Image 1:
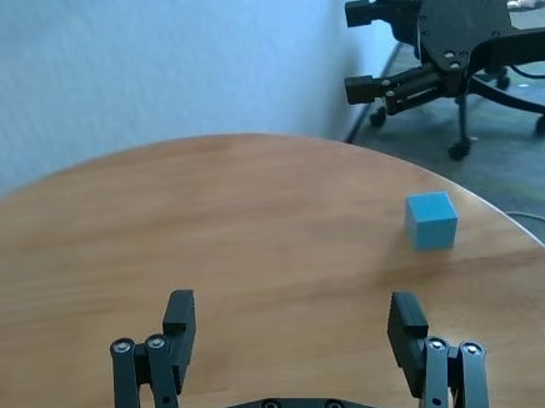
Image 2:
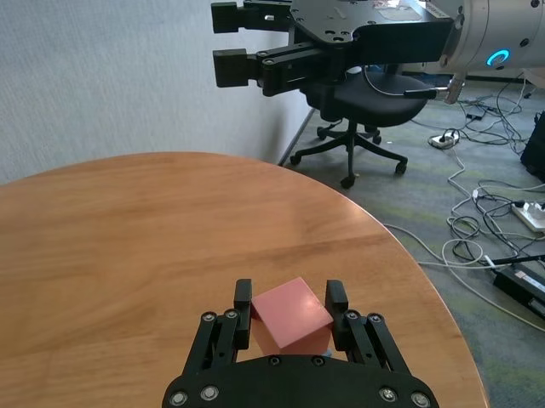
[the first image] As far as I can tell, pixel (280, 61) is one hundred sixteen centimetres from the camera.
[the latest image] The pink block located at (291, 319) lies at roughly fifteen centimetres from the camera.
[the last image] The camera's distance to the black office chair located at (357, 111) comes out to one hundred fifty-one centimetres.
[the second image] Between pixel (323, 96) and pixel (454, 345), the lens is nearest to pixel (454, 345).
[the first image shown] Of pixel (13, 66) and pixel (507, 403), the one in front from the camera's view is pixel (507, 403).
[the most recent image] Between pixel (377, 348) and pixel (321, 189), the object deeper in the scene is pixel (321, 189).
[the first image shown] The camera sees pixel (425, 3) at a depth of thirty-three centimetres.
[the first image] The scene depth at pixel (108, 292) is thirty-eight centimetres.
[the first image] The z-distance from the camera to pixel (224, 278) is thirty-eight centimetres.
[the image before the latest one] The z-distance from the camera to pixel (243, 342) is thirty-three centimetres.
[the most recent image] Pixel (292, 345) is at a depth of fifteen centimetres.
